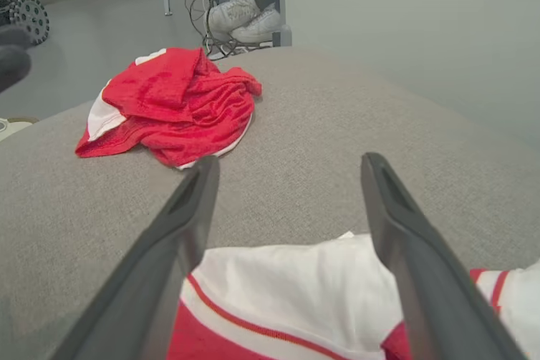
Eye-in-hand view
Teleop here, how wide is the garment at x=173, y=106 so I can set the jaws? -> The garment at x=173, y=106: about 16.8 centimetres.
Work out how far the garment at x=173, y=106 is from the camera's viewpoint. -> About 35.3 centimetres from the camera.
